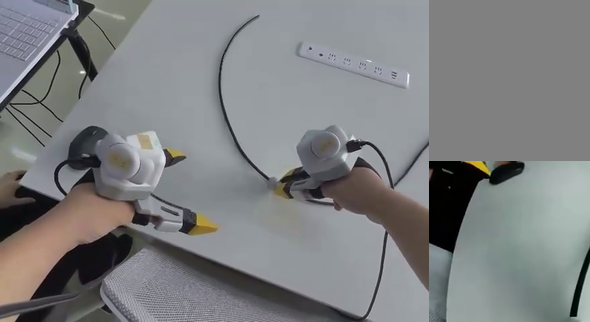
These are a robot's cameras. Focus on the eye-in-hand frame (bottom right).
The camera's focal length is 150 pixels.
Tell me the distance between the camera and the spot at pixel (573, 222). In meters, please. Answer: approximately 0.186 meters
Please tell me the depth of the spot at pixel (555, 175) as seen from the camera. In meters, please. Answer: approximately 0.290 meters
At what distance from the camera does the spot at pixel (516, 297) appear? In meters, please. Answer: approximately 0.161 meters
Estimate the distance that separates the spot at pixel (555, 175) and the spot at pixel (516, 297). In meters, please. Answer: approximately 0.250 meters
Farther one, the spot at pixel (562, 317) or the spot at pixel (476, 214)? Answer: the spot at pixel (476, 214)
